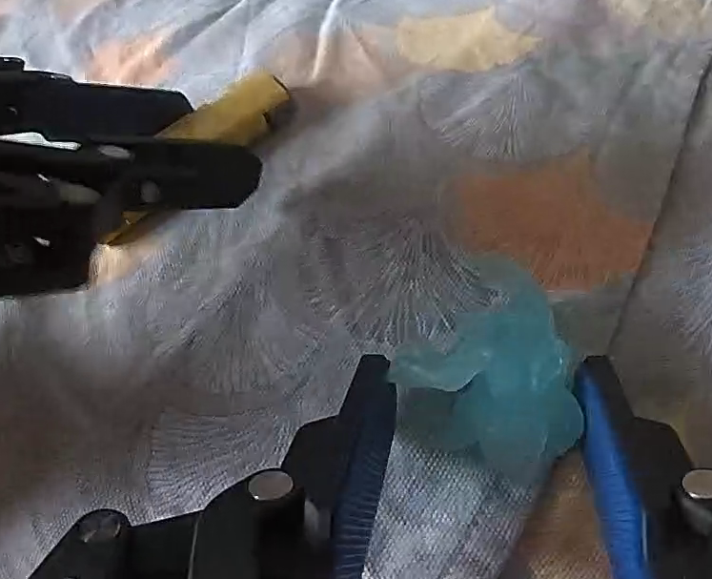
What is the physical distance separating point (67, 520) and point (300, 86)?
0.156 meters

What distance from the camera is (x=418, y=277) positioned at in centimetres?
14.8

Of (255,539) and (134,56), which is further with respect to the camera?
(134,56)

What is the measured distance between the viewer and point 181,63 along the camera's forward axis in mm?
220

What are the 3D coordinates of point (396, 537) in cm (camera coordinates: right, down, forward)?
(0.6, 5.1, 11.2)

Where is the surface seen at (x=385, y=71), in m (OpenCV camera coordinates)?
(0.009, -0.076, 0.195)

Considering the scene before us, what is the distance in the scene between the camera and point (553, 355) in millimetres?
115

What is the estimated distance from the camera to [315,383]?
0.449 ft

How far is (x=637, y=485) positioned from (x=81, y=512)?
12.3 centimetres

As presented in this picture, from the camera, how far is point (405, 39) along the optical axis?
0.671ft

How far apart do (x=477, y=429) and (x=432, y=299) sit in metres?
0.037

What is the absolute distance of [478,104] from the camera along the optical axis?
17.9cm

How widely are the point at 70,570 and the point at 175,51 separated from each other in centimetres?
21.3

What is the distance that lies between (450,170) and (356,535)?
11.2 centimetres

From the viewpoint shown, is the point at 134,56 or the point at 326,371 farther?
the point at 134,56

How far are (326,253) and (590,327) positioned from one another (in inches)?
2.77

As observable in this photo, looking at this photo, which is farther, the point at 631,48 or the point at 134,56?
the point at 134,56

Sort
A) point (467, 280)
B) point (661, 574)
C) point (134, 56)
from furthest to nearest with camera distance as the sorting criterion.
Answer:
point (134, 56) → point (467, 280) → point (661, 574)

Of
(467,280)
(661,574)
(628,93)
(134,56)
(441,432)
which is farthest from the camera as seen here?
(134,56)

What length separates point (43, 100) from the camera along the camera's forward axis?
150 millimetres

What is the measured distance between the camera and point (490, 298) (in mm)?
141

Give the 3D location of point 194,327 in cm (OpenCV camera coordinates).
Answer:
(-4.3, 1.1, 15.1)

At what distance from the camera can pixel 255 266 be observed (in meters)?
0.158
